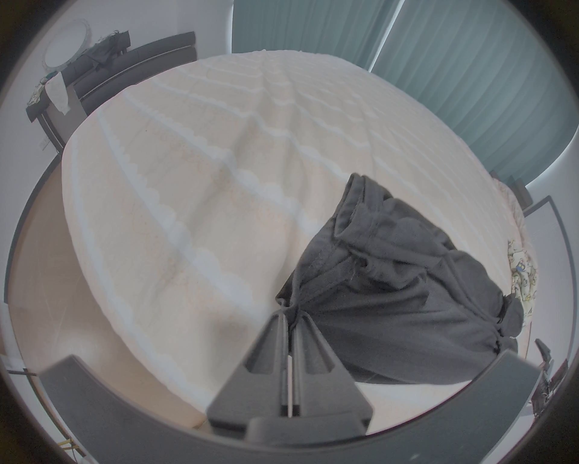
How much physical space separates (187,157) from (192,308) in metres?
0.141

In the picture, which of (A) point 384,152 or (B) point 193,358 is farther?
(A) point 384,152

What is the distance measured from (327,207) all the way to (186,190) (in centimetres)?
12.6

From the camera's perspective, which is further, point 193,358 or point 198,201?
point 198,201

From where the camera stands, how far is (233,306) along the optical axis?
0.094m

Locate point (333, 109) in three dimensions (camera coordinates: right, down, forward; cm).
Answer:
(7.9, -21.6, 22.7)

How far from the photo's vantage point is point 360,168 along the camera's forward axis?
6.71 inches

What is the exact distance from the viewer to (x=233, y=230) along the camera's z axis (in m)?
0.115

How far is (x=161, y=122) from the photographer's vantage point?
0.502 ft

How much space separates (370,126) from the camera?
23.1 centimetres

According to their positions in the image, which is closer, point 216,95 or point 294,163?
point 294,163

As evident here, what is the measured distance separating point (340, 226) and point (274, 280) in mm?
64

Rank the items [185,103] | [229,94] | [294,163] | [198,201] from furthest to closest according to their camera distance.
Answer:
[229,94], [185,103], [294,163], [198,201]

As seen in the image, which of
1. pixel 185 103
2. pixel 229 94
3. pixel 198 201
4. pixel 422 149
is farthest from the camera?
pixel 422 149

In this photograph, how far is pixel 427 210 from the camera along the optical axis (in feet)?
0.564

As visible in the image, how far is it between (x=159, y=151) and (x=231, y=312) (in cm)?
18.4

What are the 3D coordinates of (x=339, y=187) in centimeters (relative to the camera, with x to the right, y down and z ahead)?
(5.1, -4.5, 15.1)

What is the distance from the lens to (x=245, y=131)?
162mm

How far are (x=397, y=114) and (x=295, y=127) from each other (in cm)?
38.1

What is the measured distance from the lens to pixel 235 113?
177mm

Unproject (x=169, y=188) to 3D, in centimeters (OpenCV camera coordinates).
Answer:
(-10.8, -3.9, 11.8)

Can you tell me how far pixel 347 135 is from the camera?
0.646 feet

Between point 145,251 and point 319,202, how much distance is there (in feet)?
0.496
